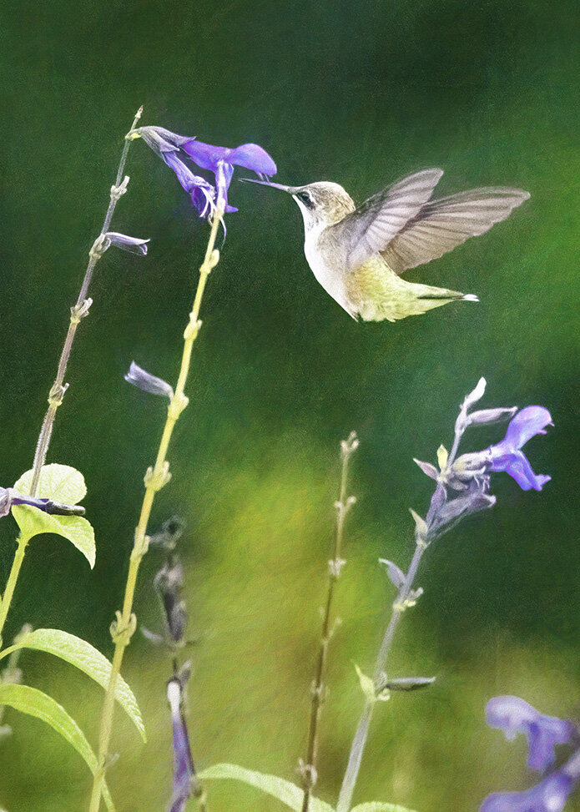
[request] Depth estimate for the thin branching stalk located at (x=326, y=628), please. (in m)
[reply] 0.323m
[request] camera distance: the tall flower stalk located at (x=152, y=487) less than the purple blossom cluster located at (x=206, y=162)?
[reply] Yes
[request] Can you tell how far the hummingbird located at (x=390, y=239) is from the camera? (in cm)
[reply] 35.1cm
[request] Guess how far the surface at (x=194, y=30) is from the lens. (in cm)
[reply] 37.4cm
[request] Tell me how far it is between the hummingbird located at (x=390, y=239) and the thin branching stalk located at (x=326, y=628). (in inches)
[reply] 4.8in
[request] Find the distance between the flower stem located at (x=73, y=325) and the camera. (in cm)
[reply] 33.1cm
